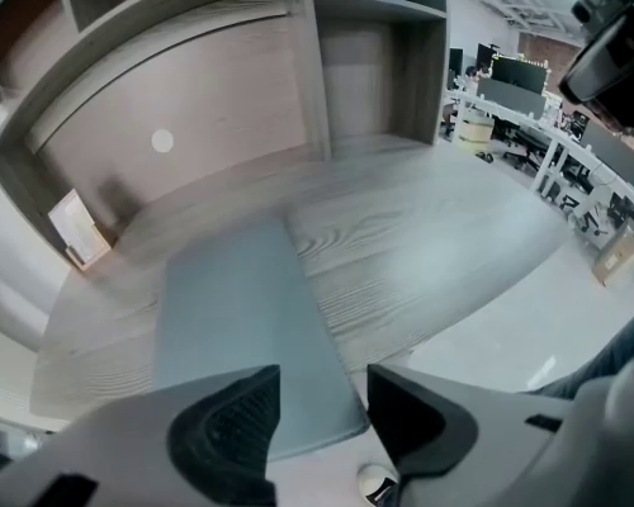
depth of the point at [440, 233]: 191 mm
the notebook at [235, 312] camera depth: 153 mm
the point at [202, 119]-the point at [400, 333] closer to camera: The point at [400, 333]
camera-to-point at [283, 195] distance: 277 mm
